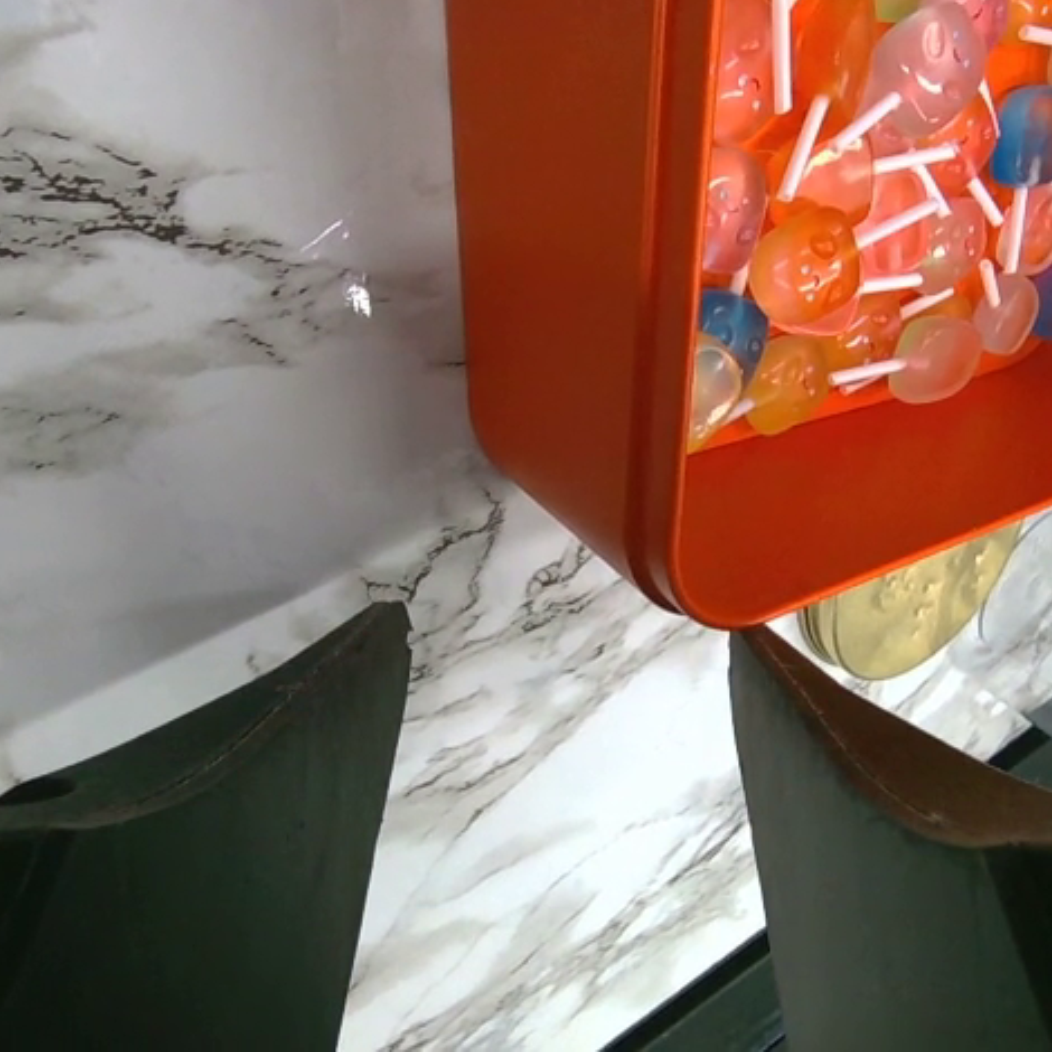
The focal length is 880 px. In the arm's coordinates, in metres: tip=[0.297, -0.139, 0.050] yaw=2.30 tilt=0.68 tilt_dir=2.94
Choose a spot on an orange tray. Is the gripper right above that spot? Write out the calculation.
Orange tray: at (551, 247)
Where the gripper would land: (471, 547)
Offset right in the image ≈ 0.001 m
Offset up in the image ≈ 0.064 m
Image right, in the arm's axes = (cos(yaw), sin(yaw)) = (cos(2.30), sin(2.30)) = (-0.666, 0.746)
Image up, in the arm's axes = (-sin(yaw), cos(yaw)) = (-0.746, -0.666)
Move = offset right * image right + offset up * image up = 0.001 * (-0.666, 0.746) + 0.064 * (-0.746, -0.666) = (-0.048, -0.042) m
Goal = tip + move = (0.297, -0.139) + (-0.048, -0.042) = (0.249, -0.181) m
Distance to move = sqrt((-0.048)^2 + (-0.042)^2) = 0.064 m
Lined up (within 0.02 m)? 0.064 >= 0.02, so no
